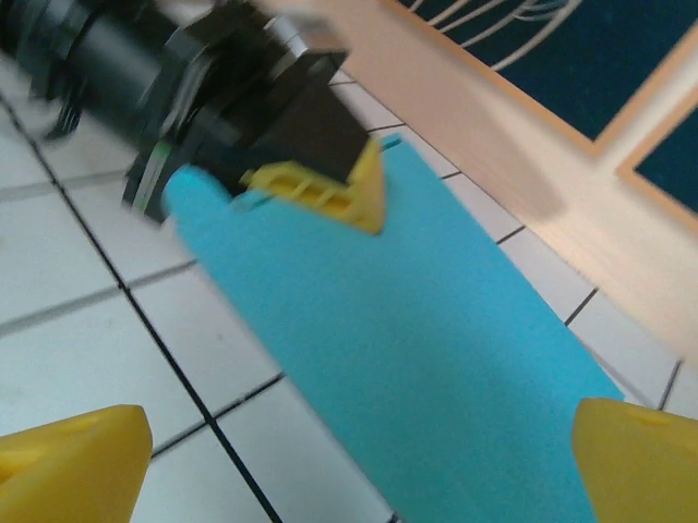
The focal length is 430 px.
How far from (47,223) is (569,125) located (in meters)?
0.45

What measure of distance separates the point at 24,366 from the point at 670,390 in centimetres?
48.6

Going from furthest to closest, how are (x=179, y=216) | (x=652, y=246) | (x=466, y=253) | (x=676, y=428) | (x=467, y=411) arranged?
(x=652, y=246)
(x=466, y=253)
(x=467, y=411)
(x=179, y=216)
(x=676, y=428)

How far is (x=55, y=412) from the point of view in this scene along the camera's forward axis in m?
0.20

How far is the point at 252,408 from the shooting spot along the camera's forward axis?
24.1cm

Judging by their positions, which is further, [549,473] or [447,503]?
[549,473]

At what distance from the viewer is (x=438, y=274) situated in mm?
192

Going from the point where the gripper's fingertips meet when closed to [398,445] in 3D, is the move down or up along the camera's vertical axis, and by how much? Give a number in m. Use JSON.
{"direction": "down", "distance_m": 0.027}

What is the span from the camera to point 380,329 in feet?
0.54

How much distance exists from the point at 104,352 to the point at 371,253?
6.32 inches

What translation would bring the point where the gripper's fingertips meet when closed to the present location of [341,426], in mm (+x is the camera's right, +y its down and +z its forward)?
(-4, 18, 48)

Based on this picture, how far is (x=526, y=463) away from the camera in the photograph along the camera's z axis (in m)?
0.17

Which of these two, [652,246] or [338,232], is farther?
[652,246]

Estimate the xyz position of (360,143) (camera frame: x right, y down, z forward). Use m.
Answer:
(0.005, -0.050, 0.175)

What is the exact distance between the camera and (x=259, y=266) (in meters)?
0.15

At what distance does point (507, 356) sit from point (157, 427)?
0.571 feet

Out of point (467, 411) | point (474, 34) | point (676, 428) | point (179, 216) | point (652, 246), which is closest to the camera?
point (676, 428)

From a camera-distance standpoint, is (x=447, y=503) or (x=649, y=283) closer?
(x=447, y=503)

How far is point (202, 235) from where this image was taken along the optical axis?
5.68 inches

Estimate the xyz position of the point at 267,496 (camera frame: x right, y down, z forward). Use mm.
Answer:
(-41, 115, 214)

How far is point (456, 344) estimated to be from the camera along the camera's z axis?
177 mm

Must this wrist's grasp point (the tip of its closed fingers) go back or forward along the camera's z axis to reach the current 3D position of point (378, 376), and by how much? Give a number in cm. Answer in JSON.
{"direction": "forward", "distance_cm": 6.1}

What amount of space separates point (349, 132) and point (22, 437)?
14.2 centimetres

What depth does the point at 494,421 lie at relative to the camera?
6.62 inches

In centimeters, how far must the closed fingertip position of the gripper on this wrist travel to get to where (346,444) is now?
5.3

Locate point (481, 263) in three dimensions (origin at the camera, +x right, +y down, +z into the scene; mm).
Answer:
(64, -1, 209)
